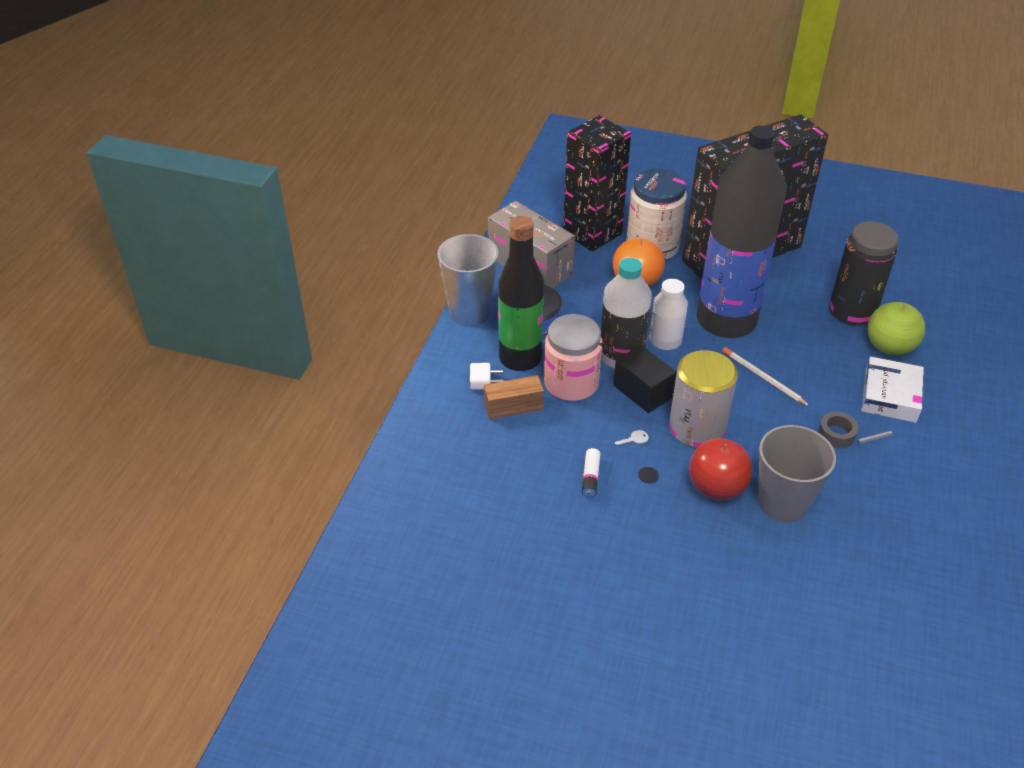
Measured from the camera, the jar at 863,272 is 1.47 m away.
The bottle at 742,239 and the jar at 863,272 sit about 0.20 m from each other.
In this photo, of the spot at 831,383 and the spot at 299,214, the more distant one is the spot at 299,214.
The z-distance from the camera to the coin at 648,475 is 1.35 m.
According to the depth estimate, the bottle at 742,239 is 1.41 m from the camera.
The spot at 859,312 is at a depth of 1.52 m.
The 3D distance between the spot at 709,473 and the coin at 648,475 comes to 0.09 m.
